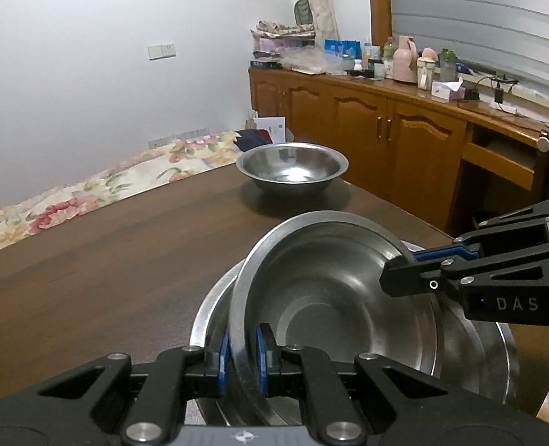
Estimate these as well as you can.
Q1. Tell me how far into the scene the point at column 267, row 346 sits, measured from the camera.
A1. 0.115 m

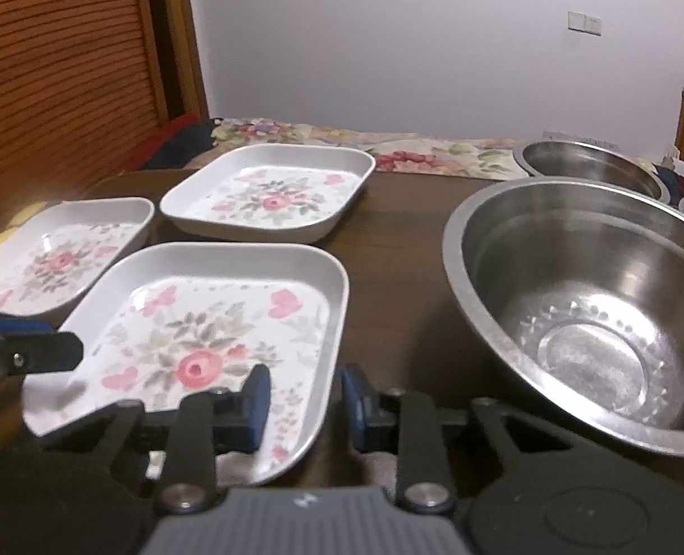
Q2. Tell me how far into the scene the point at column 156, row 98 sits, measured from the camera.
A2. 1.062 m

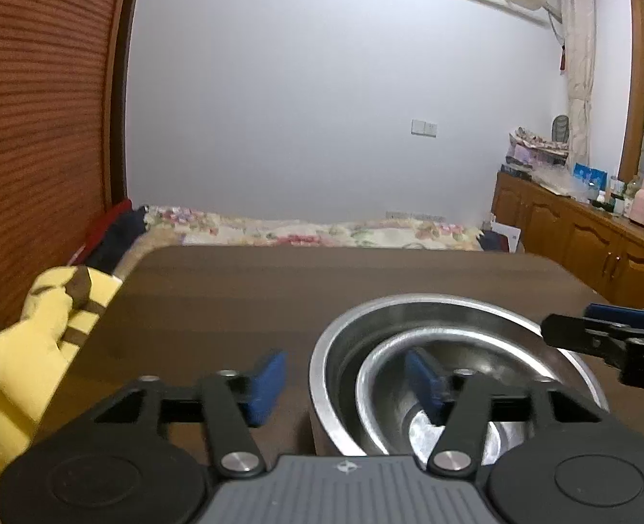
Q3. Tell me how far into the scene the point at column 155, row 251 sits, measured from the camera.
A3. 0.491 m

